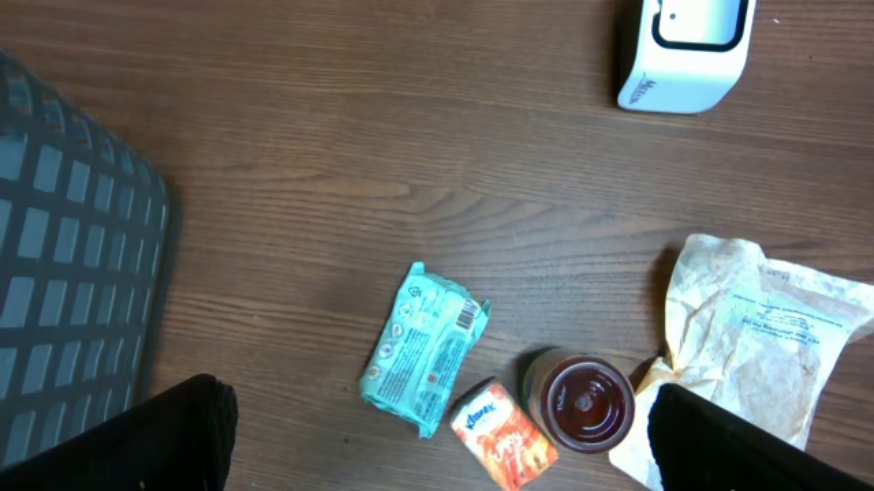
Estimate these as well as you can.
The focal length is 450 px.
How long is the teal packet physically? [centimeters] Round it. Answer: 11 cm
Can you estimate how wide the teal packet actually is? [centimeters] Round it. Answer: 7 cm
